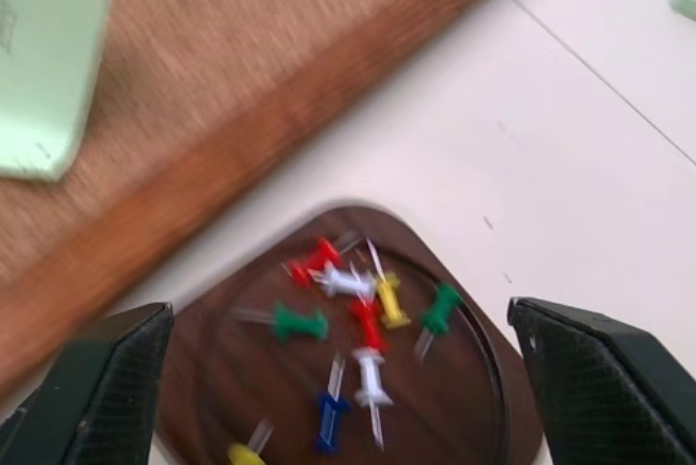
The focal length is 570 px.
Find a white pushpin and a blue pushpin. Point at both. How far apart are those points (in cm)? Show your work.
White pushpin: at (371, 396), depth ~ 14.5 cm
Blue pushpin: at (332, 408), depth ~ 14.1 cm
Difference across the image ~ 1.0 cm
Depth difference = 14.5 - 14.1 = 0.4 cm
Distance = sqrt(difference across the image**2 + depth difference**2) = sqrt(1.0**2 + 0.4**2) = 1.1 cm
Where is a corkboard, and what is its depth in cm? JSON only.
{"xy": [250, 29], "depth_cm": 17.5}
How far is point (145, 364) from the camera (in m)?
0.09
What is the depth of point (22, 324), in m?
0.12
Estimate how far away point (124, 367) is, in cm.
7.6
